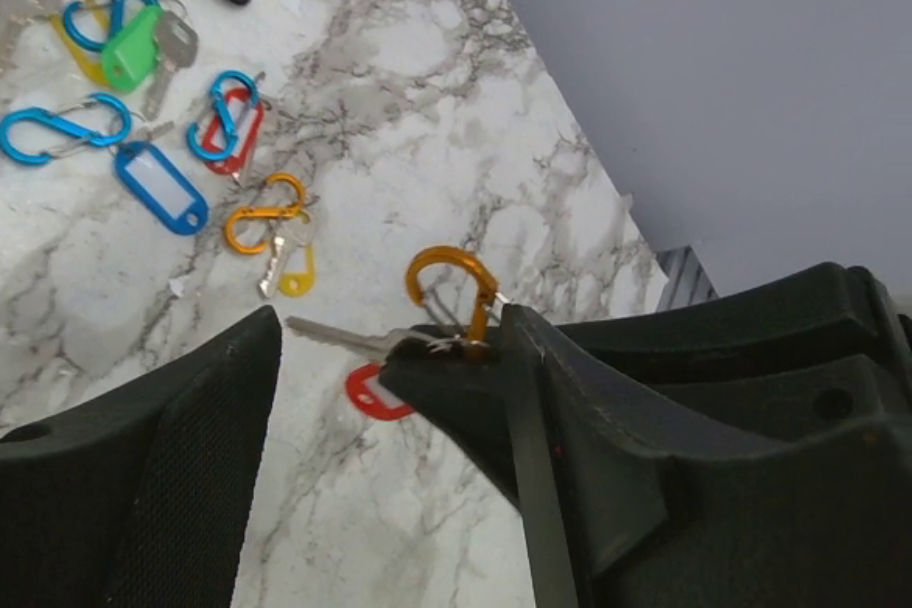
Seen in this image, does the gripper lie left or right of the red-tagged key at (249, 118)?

Right

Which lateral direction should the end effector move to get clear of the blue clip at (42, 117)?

Right

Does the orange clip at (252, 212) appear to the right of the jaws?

No

